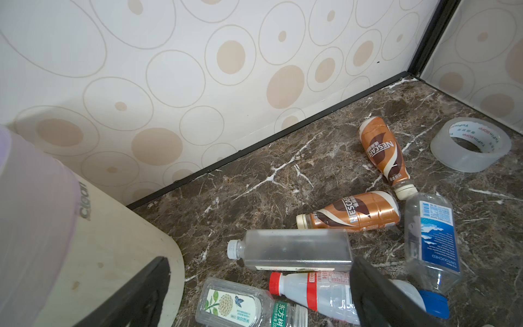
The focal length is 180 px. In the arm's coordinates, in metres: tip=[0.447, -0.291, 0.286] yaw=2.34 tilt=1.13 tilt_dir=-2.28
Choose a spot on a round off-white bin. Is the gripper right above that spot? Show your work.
Round off-white bin: pixel (118, 243)
Spot straight below the gripper: (286, 300)
Offset right in the image ≈ -0.187 m
Offset up in the image ≈ 0.048 m
Image right, in the arm's axes = (cos(yaw), sin(yaw)) = (cos(2.34), sin(2.34)) = (-0.696, 0.718)
Image up, in the arm's axes = (-sin(yaw), cos(yaw)) = (-0.718, -0.696)
Move = offset right × image right + offset up × image up = -0.187 × (-0.696, 0.718) + 0.048 × (-0.718, -0.696) = (0.096, -0.168) m
New position = tip + move = (0.447, -0.291) + (0.096, -0.168) = (0.543, -0.459) m
Length of the move = √(0.096² + (-0.168)²) = 0.193 m
Lined up (within 0.02 m)? 0.193 ≥ 0.02, so no
